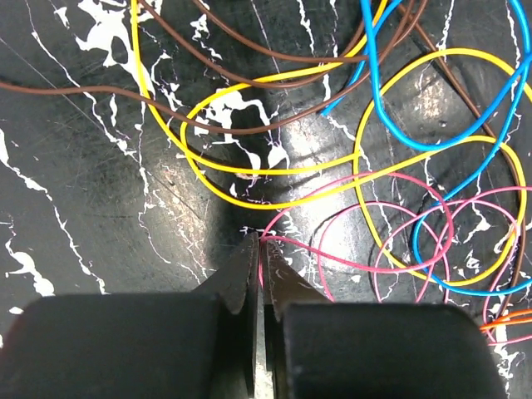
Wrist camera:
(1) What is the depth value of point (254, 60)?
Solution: About 0.128 m.
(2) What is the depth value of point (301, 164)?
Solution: About 0.142 m.
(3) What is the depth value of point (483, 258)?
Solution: About 0.162 m.
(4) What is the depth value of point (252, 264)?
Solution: About 0.105 m.
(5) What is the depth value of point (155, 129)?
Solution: About 0.134 m.
